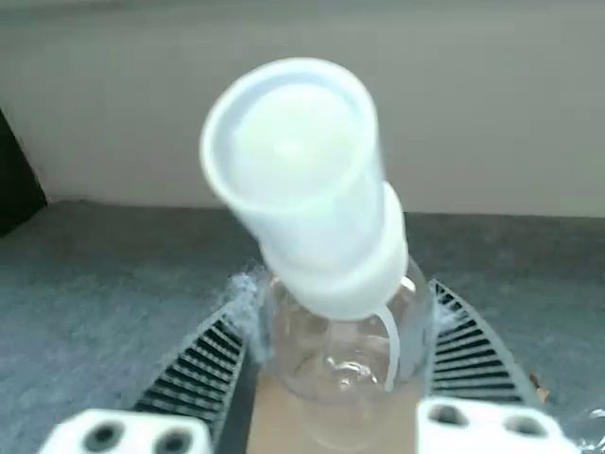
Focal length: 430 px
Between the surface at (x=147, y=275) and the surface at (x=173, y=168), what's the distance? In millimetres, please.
152

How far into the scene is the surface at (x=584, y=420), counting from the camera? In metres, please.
0.255

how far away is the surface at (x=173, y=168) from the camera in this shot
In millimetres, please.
519

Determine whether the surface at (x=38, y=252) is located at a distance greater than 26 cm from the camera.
Yes.

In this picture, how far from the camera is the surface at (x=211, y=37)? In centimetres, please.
41.1

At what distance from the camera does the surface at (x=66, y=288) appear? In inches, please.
16.8

